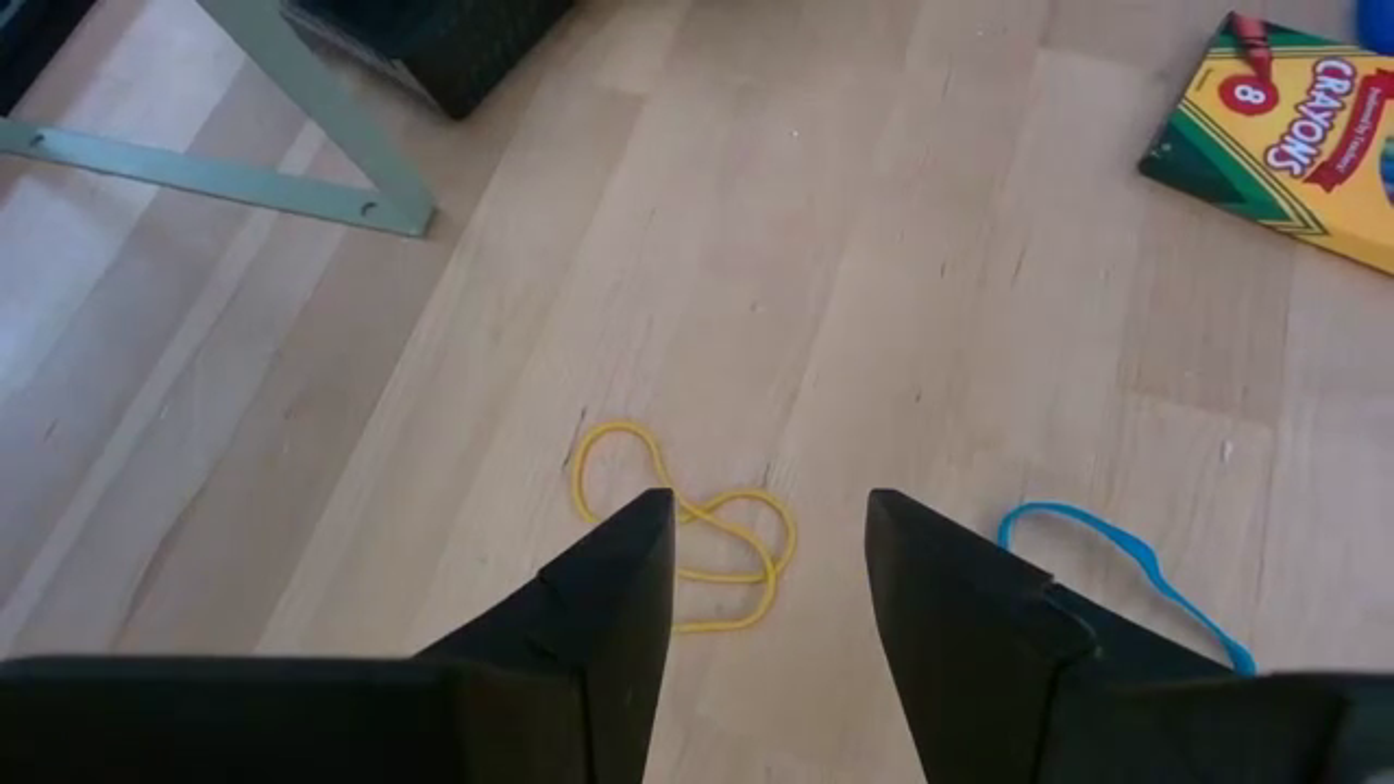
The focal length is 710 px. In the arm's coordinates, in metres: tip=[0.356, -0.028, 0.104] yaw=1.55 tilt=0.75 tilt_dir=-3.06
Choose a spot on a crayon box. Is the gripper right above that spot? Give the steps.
Crayon box: at (1286, 142)
Where the gripper would land: (771, 603)
Error right in the image ≈ 0.174 m
Error up in the image ≈ 0.142 m
Image right, in the arm's axes = (cos(yaw), sin(yaw)) = (cos(1.55), sin(1.55)) = (0.021, 1.000)
Image up, in the arm's axes = (-sin(yaw), cos(yaw)) = (-1.000, 0.021)
Move = error right · image right + error up · image up = 0.174 · (0.021, 1.000) + 0.142 · (-1.000, 0.021) = (-0.138, 0.177) m
Target = tip + move = (0.356, -0.028) + (-0.138, 0.177) = (0.218, 0.149) m
Distance to move = √((-0.138)² + 0.177²) = 0.224 m
Lined up (within 0.02 m)? 0.224 ≥ 0.02, so no
